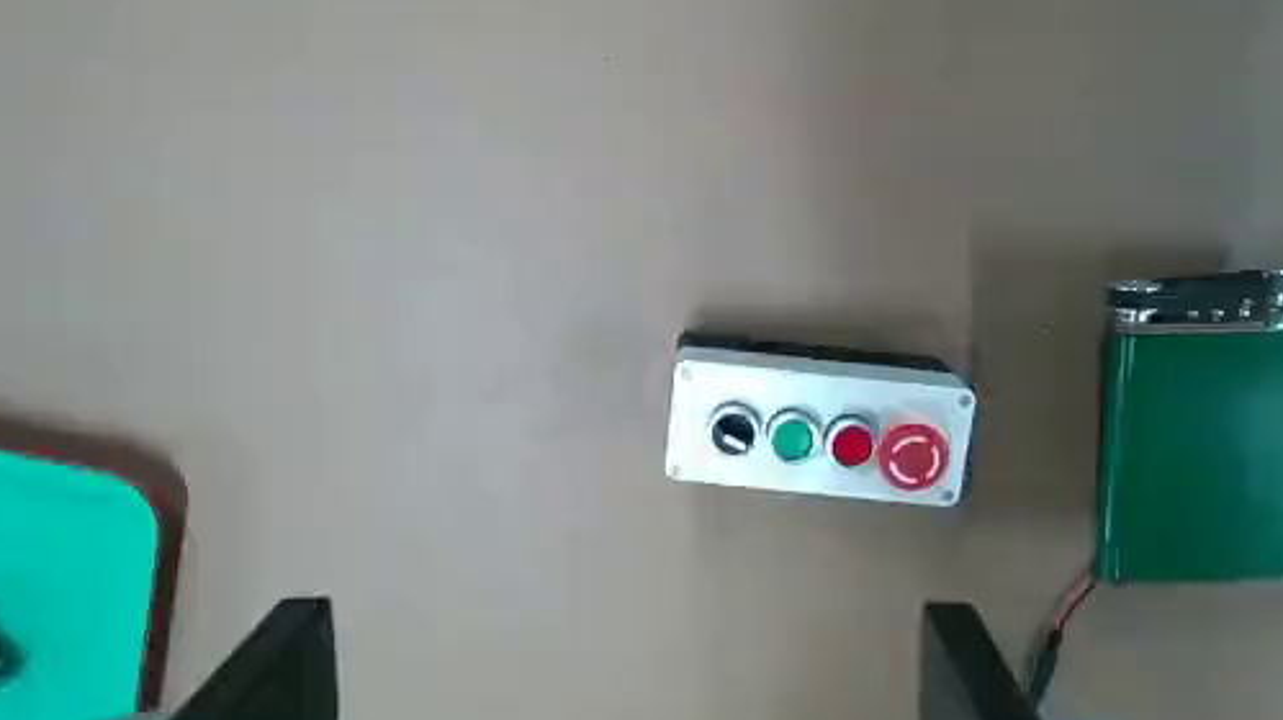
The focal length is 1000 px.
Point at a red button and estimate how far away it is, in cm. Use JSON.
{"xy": [916, 453], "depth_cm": 54.9}
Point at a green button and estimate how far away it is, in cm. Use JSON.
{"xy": [795, 435], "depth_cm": 55.5}
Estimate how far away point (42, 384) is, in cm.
62.7
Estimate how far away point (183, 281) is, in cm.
61.4
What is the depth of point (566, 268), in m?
0.613
